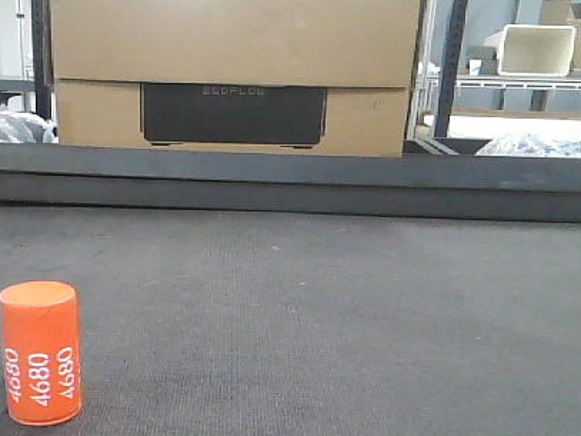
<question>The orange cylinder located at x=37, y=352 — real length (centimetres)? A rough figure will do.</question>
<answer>about 9 centimetres</answer>
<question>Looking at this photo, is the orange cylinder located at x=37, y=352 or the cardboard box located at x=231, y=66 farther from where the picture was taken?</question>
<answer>the cardboard box</answer>
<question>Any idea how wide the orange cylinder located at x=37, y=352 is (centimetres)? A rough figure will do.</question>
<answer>about 5 centimetres</answer>
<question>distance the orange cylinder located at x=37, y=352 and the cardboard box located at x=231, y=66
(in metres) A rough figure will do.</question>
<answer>about 0.61 metres</answer>
